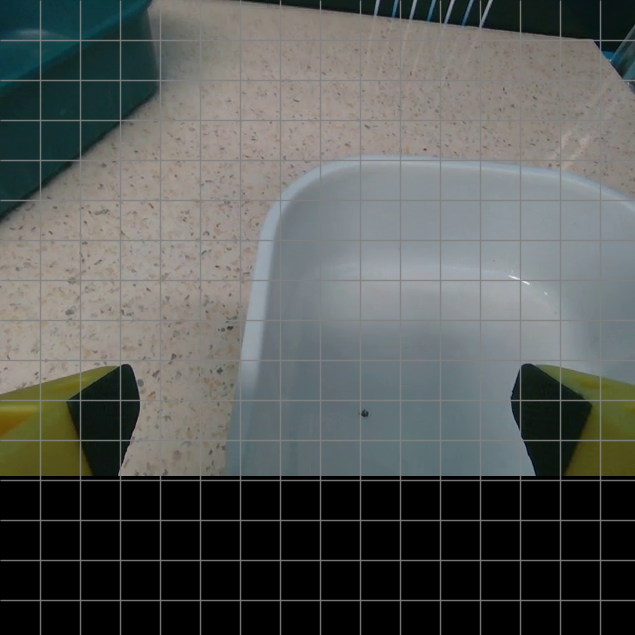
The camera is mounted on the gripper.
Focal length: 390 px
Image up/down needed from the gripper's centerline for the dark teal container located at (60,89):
up
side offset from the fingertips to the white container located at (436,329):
right: 6 cm
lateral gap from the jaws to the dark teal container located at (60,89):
left: 14 cm
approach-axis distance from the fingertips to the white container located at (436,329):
8 cm
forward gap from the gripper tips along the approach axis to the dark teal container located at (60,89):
15 cm
